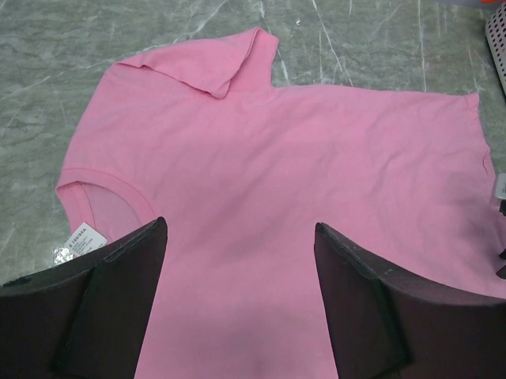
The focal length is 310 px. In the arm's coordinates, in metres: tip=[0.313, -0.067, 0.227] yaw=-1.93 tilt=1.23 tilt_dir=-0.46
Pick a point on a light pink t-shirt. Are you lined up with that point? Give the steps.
Light pink t-shirt: at (186, 138)
Where the gripper would land, going straight down: (194, 268)
Gap right in the image ~ -0.021 m
Gap up in the image ~ 0.156 m
Image right, in the arm's axes = (cos(yaw), sin(yaw)) = (cos(-1.93), sin(-1.93)) = (-0.352, -0.936)
Image up, in the arm's axes = (-sin(yaw), cos(yaw)) = (0.936, -0.352)
Move = gap right * image right + gap up * image up = -0.021 * (-0.352, -0.936) + 0.156 * (0.936, -0.352) = (0.153, -0.035) m
Target = tip + move = (0.313, -0.067) + (0.153, -0.035) = (0.466, -0.102) m
Distance to move = sqrt(0.153**2 + (-0.035)**2) = 0.157 m
Lined up (within 0.02 m)? 0.157 >= 0.02, so no
